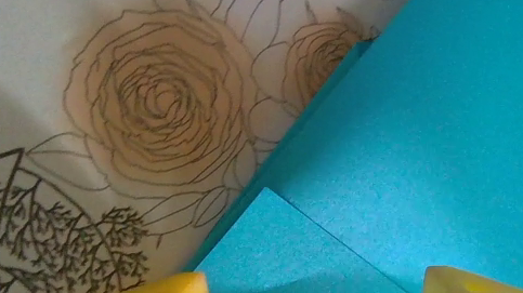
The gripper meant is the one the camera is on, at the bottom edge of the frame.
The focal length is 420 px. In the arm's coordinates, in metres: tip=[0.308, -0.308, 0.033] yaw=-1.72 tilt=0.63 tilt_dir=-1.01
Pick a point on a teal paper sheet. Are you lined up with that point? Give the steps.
Teal paper sheet: at (463, 143)
Where the gripper would land, going straight down: (295, 275)
Gap right in the image ≈ 0.049 m
Gap up in the image ≈ 0.031 m
Image right, in the arm's axes = (cos(yaw), sin(yaw)) = (cos(-1.72), sin(-1.72)) = (-0.149, -0.989)
Image up, in the arm's axes = (-sin(yaw), cos(yaw)) = (0.989, -0.149)
Move = gap right × image right + gap up × image up = 0.049 × (-0.149, -0.989) + 0.031 × (0.989, -0.149) = (0.023, -0.053) m
Goal = tip + move = (0.308, -0.308) + (0.023, -0.053) = (0.331, -0.361) m
Length of the move = √(0.023² + (-0.053)²) = 0.058 m
Lined up (within 0.02 m)? 0.058 ≥ 0.02, so no
